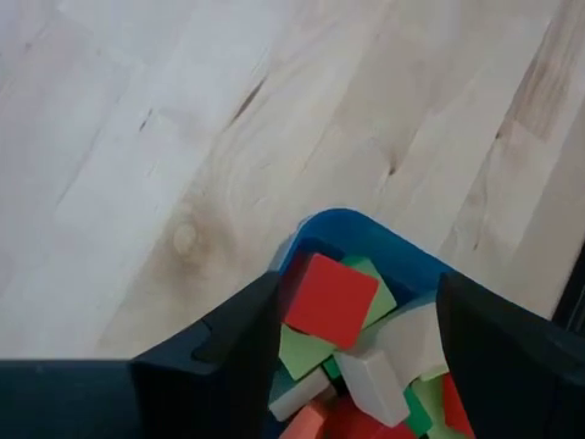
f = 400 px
As the crow flies, the surface at column 105, row 188 to the sorted blocks at column 333, row 299 is 124 millimetres.
In camera coordinates, the sorted blocks at column 333, row 299 has a depth of 150 millimetres.
Measured from the camera, the surface at column 406, row 320 is 179 millimetres away.
Ranking the surface at column 369, row 228 and the surface at column 105, row 188 by depth, the farther comes out as the surface at column 105, row 188.
Measured from the camera, the surface at column 357, row 59 is 222 millimetres away.
